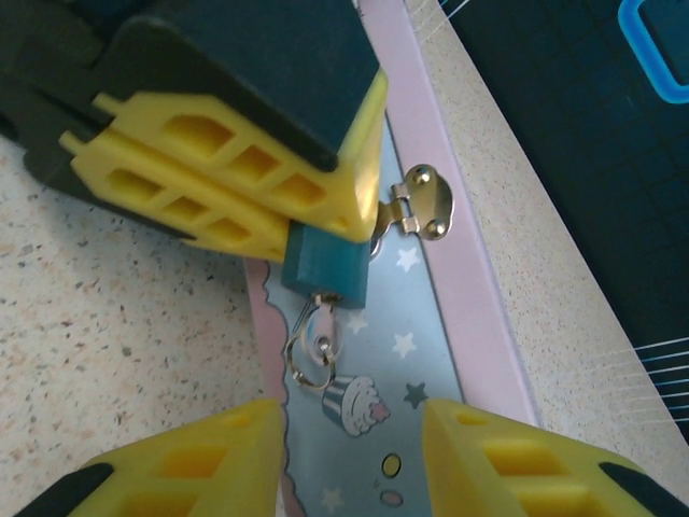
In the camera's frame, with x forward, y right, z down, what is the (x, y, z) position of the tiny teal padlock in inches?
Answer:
(4.0, -0.2, 0.0)
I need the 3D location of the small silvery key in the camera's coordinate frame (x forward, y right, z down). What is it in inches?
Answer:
(4.7, -0.2, 0.7)
